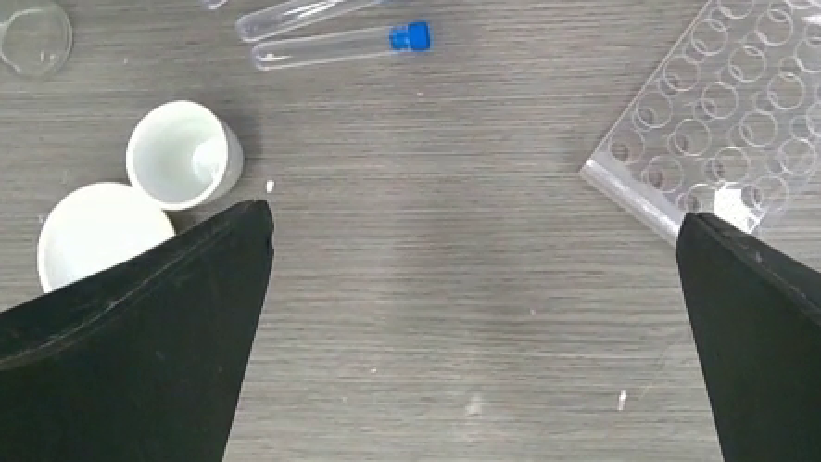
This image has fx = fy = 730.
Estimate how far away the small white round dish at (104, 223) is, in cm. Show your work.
Actual span ≈ 5.8 cm
Edge pixels: (37, 252), (155, 202)
Apparent span = √((155 − 37)² + (252 − 202)²) = 128 px
Depth = focal length × actual span / apparent span = 730 × 5.8 / 128 = 33.1 cm
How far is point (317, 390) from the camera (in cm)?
32.7
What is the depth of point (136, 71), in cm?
34.9
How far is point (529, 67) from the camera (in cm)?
33.5
